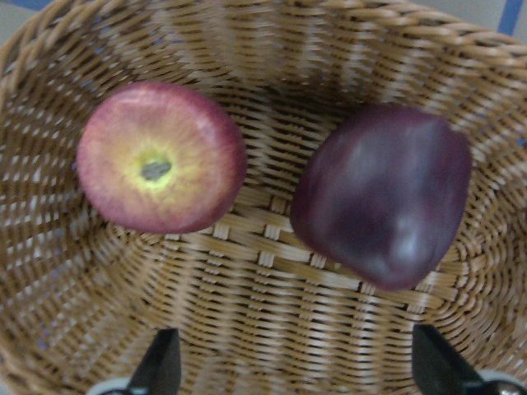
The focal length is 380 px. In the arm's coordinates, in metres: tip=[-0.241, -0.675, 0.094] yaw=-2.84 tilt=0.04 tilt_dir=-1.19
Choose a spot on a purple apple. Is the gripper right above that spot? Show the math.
Purple apple: at (161, 156)
Spot straight below the gripper: (286, 289)
Gap right in the picture ≈ -0.053 m
Gap up in the picture ≈ 0.076 m
Picture right, in the arm's axes = (cos(yaw), sin(yaw)) = (cos(-2.84), sin(-2.84)) = (-0.955, -0.297)
Picture up, in the arm's axes = (-sin(yaw), cos(yaw)) = (0.297, -0.955)
Move = gap right × picture right + gap up × picture up = -0.053 × (-0.955, -0.297) + 0.076 × (0.297, -0.955) = (0.073, -0.057) m
New position = tip + move = (-0.241, -0.675) + (0.073, -0.057) = (-0.168, -0.732) m
Length of the move = √(0.073² + (-0.057)²) = 0.093 m
Lined up (within 0.02 m)? 0.093 ≥ 0.02, so no
